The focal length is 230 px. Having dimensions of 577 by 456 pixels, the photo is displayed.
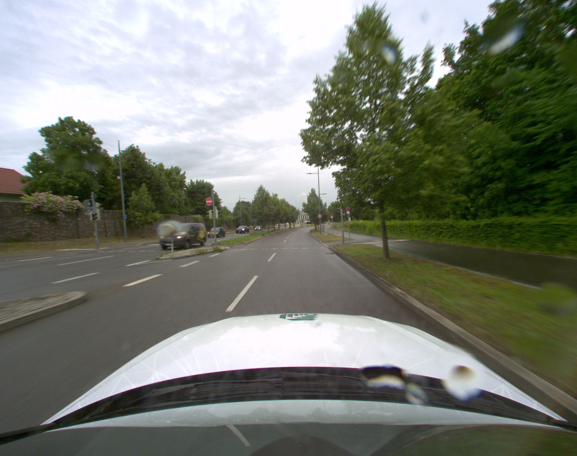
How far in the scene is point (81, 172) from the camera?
26480 millimetres

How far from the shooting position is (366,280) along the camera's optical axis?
6.40 m

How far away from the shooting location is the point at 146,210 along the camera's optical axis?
29.3 metres

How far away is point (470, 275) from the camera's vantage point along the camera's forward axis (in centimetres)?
581

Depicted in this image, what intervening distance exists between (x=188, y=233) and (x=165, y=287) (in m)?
12.7

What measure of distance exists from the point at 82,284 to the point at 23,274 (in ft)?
14.4

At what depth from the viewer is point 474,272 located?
19.6ft

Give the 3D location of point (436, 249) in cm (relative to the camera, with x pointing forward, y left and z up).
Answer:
(1089, -705, -99)

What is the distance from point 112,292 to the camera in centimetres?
589

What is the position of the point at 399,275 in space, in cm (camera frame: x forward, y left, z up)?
(631, -305, -130)

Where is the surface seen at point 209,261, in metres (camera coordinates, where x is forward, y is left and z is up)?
(10.93, 3.64, -1.51)

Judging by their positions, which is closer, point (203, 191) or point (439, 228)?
point (439, 228)

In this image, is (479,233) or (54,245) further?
(54,245)

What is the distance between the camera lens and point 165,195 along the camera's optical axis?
37636 millimetres

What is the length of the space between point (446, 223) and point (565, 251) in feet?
19.4

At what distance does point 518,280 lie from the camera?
16.4 ft

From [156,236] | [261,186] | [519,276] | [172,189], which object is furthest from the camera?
[172,189]

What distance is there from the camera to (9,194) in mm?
27644

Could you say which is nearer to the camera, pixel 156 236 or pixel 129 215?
pixel 129 215

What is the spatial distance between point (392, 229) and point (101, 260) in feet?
67.2

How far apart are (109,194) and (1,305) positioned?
30.2m

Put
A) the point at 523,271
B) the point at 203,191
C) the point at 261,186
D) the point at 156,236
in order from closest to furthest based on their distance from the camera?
the point at 523,271, the point at 156,236, the point at 261,186, the point at 203,191

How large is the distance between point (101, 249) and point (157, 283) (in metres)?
15.6
